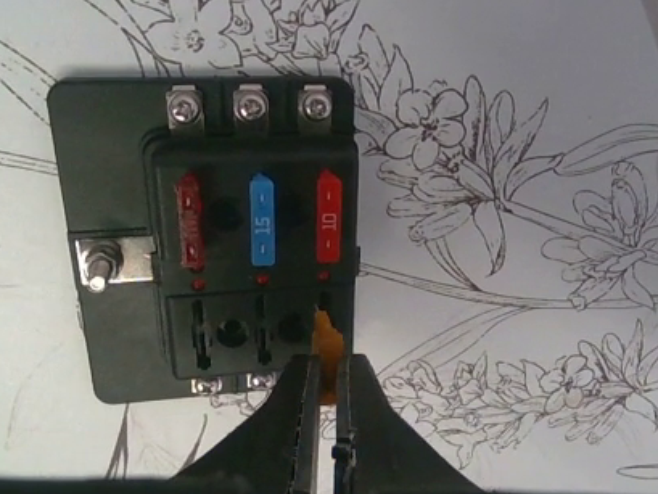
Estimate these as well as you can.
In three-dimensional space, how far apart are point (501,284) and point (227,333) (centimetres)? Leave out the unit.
8.5

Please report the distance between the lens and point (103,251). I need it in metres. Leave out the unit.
0.155

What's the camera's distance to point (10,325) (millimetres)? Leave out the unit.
164

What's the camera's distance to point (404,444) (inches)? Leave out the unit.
3.5

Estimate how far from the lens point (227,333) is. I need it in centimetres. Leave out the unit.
15.3

